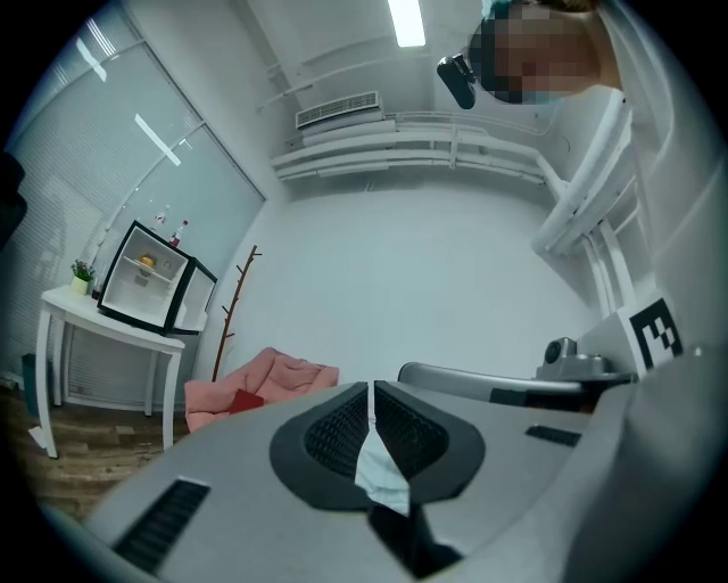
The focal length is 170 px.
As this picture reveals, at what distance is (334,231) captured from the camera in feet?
5.238

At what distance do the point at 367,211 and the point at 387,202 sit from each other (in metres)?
0.220

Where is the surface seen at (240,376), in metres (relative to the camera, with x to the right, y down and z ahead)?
(-0.804, 0.529, 0.885)

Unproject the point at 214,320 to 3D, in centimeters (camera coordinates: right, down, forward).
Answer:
(-140.4, 25.0, 126.5)

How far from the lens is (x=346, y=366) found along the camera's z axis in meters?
1.084

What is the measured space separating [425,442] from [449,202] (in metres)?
1.817

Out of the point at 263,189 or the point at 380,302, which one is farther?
the point at 263,189

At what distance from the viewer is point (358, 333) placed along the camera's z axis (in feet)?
3.789

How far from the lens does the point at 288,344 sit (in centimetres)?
124.5

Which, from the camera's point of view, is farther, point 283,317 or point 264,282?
point 264,282

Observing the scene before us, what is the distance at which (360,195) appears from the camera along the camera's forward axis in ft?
5.716

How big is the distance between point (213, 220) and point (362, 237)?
1.395 meters

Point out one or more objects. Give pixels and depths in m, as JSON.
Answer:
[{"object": "armchair", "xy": [273, 375], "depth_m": 1.025}, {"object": "book", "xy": [243, 402], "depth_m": 0.754}]

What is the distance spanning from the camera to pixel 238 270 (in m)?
1.495

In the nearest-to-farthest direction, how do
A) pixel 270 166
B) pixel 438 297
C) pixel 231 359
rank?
pixel 438 297, pixel 231 359, pixel 270 166

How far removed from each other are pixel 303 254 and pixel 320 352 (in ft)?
3.108

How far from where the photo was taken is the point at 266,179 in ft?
5.343

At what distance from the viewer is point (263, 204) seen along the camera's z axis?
5.546ft
